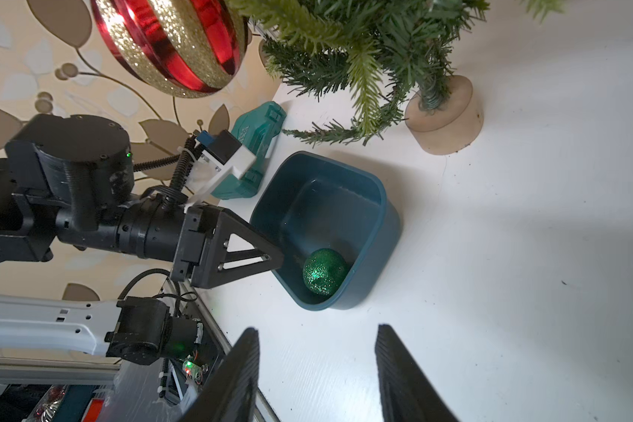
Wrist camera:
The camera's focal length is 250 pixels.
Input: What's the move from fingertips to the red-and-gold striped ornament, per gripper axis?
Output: Left 0.070 m, then up 0.101 m, then forward 0.083 m
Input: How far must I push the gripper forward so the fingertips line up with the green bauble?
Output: 0.180 m
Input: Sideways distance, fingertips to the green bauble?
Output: Right 0.016 m
